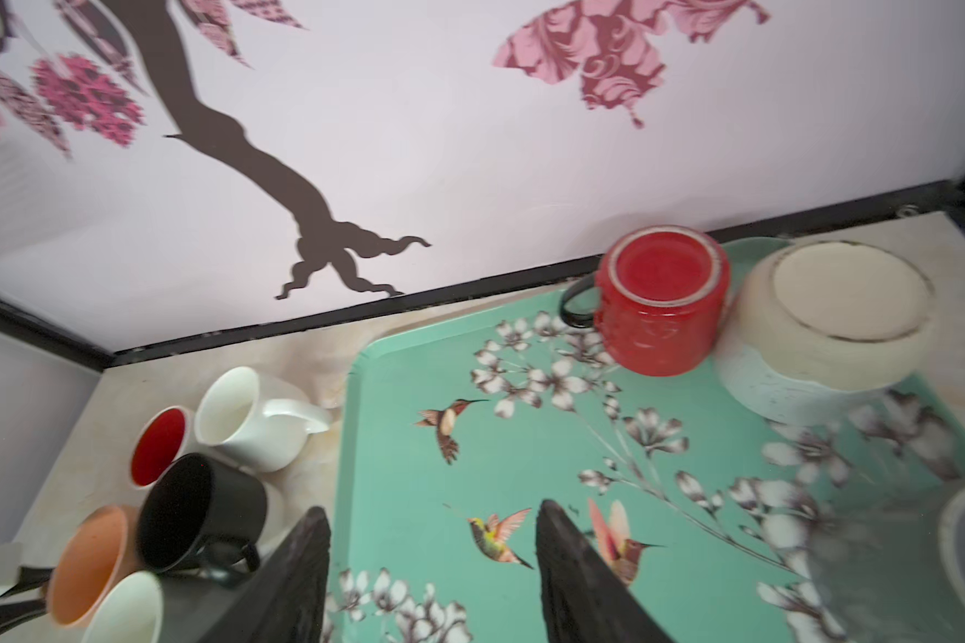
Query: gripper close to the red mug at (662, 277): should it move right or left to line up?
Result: Right.
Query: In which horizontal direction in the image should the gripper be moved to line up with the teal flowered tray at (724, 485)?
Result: Right.
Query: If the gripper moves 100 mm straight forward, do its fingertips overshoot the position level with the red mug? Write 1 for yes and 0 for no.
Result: 0
